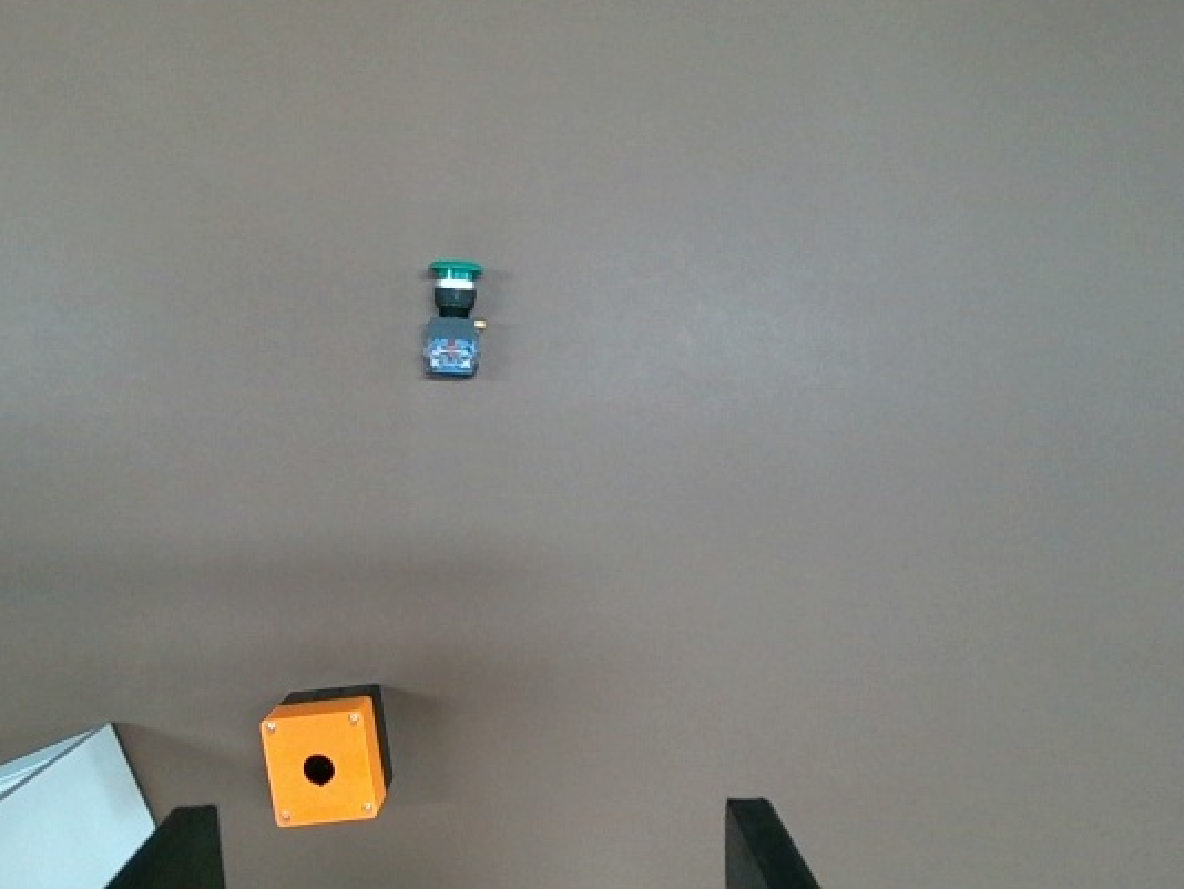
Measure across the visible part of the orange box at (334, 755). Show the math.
True span ~ 8.4 cm
Opposite edges: (266, 763), (387, 749)
Span in the image = sqrt((387 - 266)**2 + (763 - 749)**2) = 122 px
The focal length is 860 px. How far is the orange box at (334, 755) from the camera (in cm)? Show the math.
Depth = focal length * true span / span in the image = 860 * 8.4 / 122 = 59.2 cm
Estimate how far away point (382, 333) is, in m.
0.627
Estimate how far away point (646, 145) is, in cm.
60.7
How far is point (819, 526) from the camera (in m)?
0.632
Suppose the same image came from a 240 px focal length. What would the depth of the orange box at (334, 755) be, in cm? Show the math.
Depth = focal length * true span / span in the image = 240 * 8.4 / 122 = 16.5 cm
